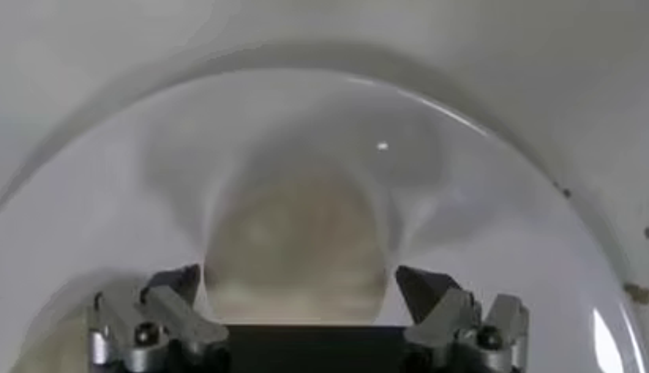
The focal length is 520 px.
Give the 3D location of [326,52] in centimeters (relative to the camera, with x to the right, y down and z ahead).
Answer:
(0.0, -6.5, 25.0)

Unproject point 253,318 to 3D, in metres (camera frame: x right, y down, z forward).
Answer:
(-0.032, 0.058, 0.231)

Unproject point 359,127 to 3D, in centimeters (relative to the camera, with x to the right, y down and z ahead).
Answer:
(1.5, -2.7, 23.7)

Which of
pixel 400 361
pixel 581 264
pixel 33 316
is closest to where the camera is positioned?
pixel 400 361

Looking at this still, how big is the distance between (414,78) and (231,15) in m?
0.095

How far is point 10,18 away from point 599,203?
300 mm

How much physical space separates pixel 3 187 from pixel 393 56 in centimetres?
19.8

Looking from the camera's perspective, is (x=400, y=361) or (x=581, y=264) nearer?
(x=400, y=361)

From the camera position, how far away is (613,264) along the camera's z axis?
0.263 meters

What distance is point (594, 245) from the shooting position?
247mm

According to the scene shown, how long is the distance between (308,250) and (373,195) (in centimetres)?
4.0

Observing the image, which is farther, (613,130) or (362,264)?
(613,130)

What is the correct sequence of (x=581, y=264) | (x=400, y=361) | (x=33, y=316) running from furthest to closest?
(x=581, y=264) > (x=33, y=316) > (x=400, y=361)

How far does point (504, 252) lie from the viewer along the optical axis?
24.8 centimetres

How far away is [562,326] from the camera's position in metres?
0.250

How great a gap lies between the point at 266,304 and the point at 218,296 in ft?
0.071

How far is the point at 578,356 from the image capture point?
0.251 meters

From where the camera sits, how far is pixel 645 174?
264 mm

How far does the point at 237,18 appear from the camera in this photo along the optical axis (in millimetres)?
246

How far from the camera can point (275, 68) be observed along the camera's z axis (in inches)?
9.76

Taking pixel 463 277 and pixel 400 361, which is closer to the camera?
pixel 400 361

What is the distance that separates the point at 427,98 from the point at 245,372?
14.6 cm

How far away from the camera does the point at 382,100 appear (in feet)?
0.772
